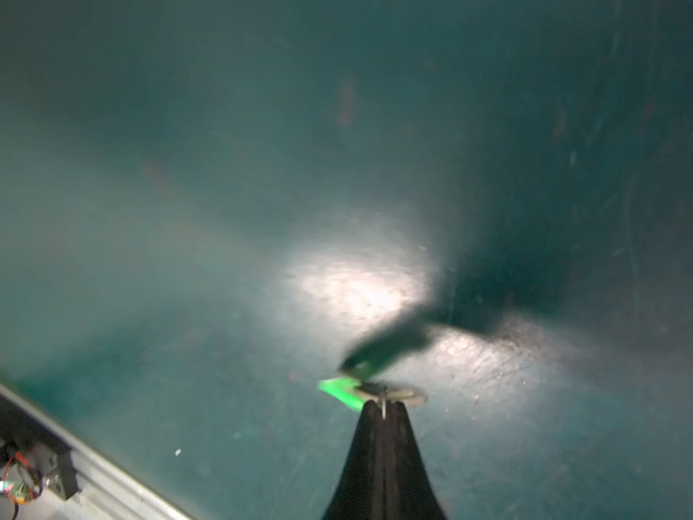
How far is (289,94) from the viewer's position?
0.122 meters

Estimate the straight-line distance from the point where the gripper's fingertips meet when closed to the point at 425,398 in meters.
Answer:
0.044

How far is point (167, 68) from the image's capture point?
0.479 ft

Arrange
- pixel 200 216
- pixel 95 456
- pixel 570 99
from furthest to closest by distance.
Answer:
1. pixel 95 456
2. pixel 200 216
3. pixel 570 99

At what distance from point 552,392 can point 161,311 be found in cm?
21.6

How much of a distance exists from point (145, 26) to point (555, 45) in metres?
0.174

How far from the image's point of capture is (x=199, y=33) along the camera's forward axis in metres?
0.134

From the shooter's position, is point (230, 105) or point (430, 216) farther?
point (230, 105)

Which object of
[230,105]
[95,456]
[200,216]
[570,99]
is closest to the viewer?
[570,99]

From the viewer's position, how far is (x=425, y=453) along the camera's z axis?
0.456ft

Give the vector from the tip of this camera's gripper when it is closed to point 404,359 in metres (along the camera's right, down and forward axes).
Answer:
(0.015, -0.007, 0.035)

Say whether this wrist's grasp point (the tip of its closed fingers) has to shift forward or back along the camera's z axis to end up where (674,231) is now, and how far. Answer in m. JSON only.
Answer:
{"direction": "back", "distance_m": 0.019}

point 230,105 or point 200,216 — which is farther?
point 200,216

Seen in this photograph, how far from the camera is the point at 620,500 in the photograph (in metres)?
0.104

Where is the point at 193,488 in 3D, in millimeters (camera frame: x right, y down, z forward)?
(-115, 162, 243)

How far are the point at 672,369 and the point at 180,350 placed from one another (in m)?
0.243

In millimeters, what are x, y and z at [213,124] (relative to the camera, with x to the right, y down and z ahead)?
(-61, -59, 142)

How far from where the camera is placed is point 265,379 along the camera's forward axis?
0.174m

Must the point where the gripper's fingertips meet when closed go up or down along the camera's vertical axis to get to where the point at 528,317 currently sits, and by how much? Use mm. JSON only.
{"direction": "up", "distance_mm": 28}

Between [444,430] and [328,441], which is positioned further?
[328,441]

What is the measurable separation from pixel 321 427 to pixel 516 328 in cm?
11.5

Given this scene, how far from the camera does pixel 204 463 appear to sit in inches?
8.89

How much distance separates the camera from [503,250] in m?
0.100

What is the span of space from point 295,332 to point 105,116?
15.2 centimetres

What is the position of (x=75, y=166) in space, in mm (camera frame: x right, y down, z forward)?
(-164, -53, 198)

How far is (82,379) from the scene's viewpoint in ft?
0.890

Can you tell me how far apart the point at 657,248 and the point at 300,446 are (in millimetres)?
187
